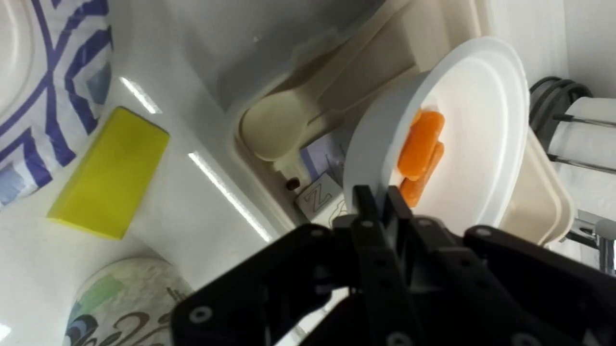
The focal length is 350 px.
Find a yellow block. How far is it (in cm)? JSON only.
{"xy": [110, 173], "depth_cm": 17.0}
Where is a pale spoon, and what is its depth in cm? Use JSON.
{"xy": [274, 124], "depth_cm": 21.6}
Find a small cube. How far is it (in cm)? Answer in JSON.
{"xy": [317, 199], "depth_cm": 24.2}
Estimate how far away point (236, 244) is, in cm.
23.9
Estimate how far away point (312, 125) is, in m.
0.24
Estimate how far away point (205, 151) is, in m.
0.21
